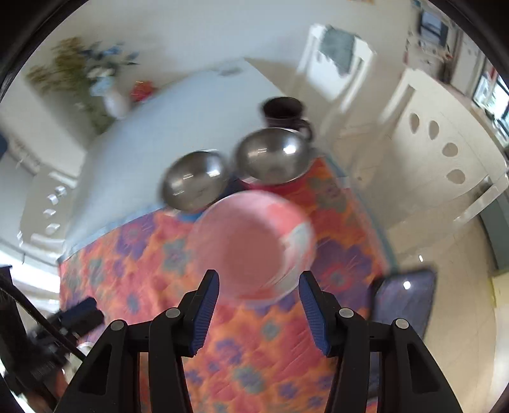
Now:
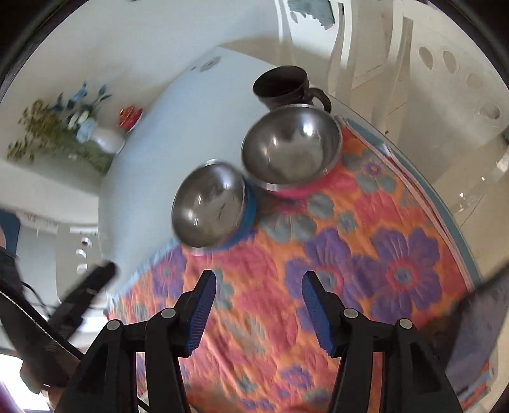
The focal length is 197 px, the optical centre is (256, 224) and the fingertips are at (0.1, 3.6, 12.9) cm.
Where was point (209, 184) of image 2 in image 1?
[201, 166]
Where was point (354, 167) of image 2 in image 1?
[316, 188]
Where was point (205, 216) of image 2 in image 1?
[189, 191]
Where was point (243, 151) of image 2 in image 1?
[237, 150]
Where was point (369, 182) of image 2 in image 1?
[324, 201]
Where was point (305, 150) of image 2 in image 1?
[282, 164]
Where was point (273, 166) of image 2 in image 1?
[253, 168]
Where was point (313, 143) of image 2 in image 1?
[290, 161]
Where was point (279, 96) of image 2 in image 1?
[277, 119]
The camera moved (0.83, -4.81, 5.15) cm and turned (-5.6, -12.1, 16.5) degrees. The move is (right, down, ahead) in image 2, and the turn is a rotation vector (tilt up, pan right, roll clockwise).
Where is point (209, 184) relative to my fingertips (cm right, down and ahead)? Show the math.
Match in image 1: (201, 166)
Lens distortion: small
With the camera's turn undone = (201, 166) rotated by (5.6, 12.1, -16.5) degrees = (226, 160)
Disparity in y = 160 - 184 = -24 px
Pixels from centre = 160 - 224 = -64 px
Depth = (focal length * move down - pixels from centre * move ahead) / disparity = (197 * (-4.81) - (-64) * 5.15) / (-24) = (-947.57 - (-329.6)) / (-24) = -617.97 / (-24) = 25.7 cm
Right of the camera ≈ -6.4 cm
Down from the camera ≈ -5.5 cm
Offset = (right, down, depth) - fingertips = (-6.4, -5.5, 25.7) - (0.1, 3.6, 12.9) = (-6.5, -9.1, 12.8) cm
Between the fingers? no
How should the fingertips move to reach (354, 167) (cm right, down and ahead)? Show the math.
Match in image 1: (316, 188)
Lens distortion: too large to triangulate
Estimated depth ≈ 22.2 cm
Right of the camera ≈ 12.6 cm
Down from the camera ≈ -7.3 cm
Offset = (right, down, depth) - fingertips = (12.6, -7.3, 22.2) - (0.1, 3.6, 12.9) = (12.5, -10.9, 9.3) cm
Between the fingers? no
